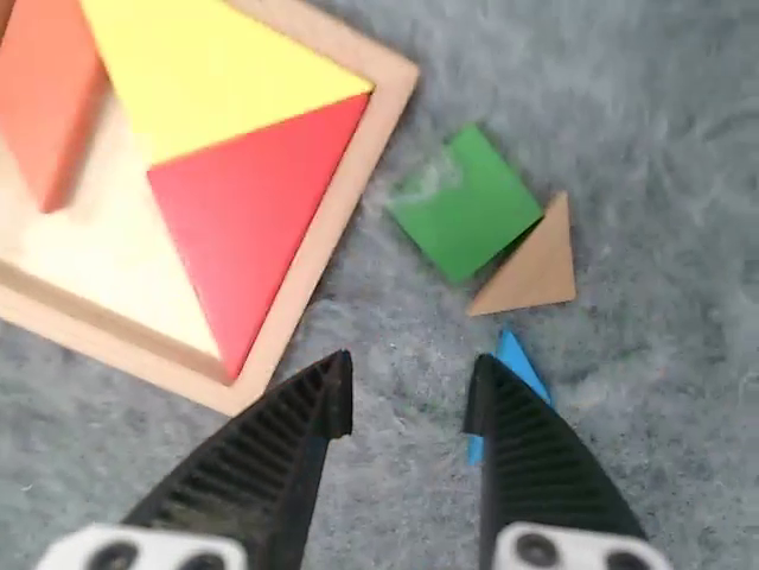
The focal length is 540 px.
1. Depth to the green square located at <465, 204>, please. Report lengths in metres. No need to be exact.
0.16
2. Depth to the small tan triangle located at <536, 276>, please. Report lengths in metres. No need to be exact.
0.17
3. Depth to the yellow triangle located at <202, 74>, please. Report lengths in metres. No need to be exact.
0.15
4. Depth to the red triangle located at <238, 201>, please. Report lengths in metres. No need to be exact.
0.16
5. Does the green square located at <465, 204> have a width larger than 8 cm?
No.
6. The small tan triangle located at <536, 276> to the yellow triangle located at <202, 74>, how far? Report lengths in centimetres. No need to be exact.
12
